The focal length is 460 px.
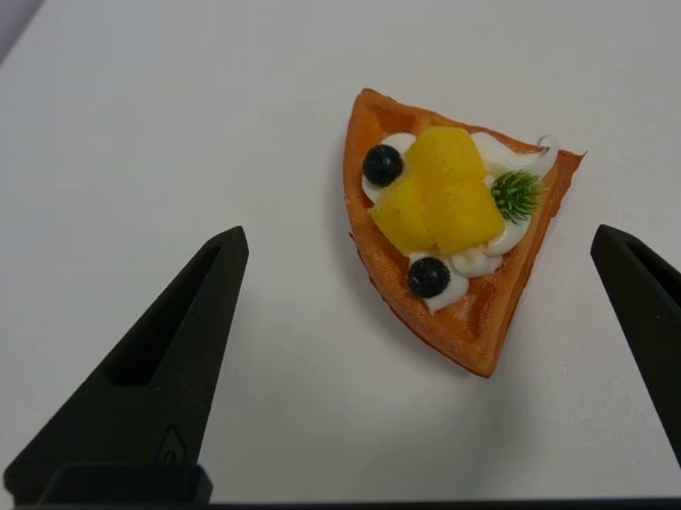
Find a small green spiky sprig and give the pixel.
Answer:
[516,195]

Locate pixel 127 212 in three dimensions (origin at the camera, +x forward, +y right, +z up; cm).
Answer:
(23.5, -10.3, 2.0)

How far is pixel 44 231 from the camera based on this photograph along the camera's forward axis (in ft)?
0.812

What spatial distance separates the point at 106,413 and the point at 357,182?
11.3 cm

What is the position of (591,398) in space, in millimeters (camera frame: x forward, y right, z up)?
(155, 90, -52)

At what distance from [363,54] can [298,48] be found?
0.034 m

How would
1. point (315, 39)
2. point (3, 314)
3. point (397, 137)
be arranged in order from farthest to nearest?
point (3, 314) → point (315, 39) → point (397, 137)

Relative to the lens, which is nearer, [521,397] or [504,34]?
[521,397]

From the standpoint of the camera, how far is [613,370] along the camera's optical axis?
0.154 m

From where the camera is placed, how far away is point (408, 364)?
0.178 metres

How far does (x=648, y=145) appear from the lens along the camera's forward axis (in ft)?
0.544

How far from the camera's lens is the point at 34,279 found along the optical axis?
243 millimetres

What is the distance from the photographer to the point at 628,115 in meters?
0.170

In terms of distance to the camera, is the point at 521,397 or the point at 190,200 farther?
the point at 190,200

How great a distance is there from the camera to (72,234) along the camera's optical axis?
0.242 m

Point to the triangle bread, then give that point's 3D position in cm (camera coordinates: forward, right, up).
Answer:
(452, 227), at (13.6, 3.4, 0.8)

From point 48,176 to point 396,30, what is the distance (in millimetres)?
193

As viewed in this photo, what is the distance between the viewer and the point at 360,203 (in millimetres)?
163

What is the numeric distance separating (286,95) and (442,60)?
2.91 inches
